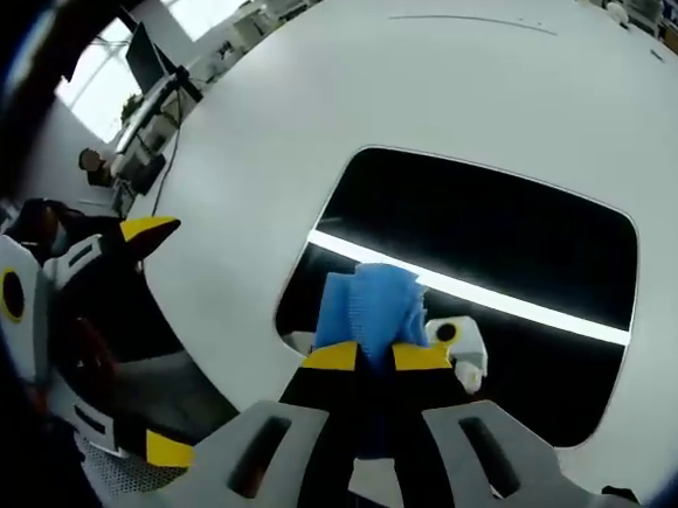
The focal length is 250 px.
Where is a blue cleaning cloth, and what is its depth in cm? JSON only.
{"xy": [373, 306], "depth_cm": 11.1}
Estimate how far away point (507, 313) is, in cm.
11.4
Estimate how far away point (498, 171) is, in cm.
14.7
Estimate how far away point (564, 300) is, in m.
0.103
